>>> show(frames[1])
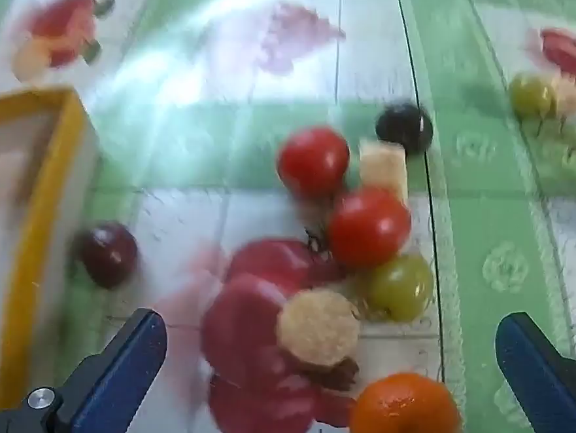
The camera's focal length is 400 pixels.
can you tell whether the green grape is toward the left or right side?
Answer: right
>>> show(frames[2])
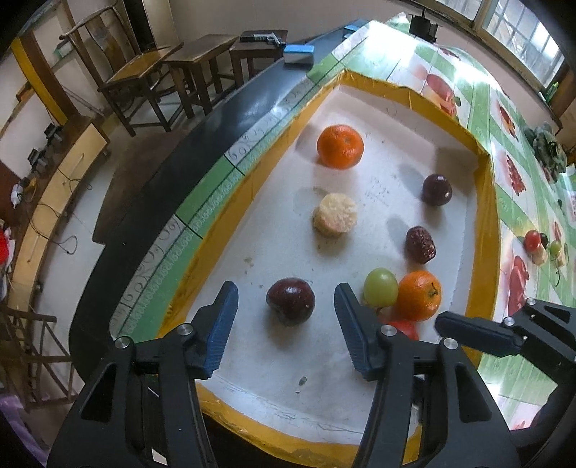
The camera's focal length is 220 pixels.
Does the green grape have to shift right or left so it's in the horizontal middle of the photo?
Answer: left
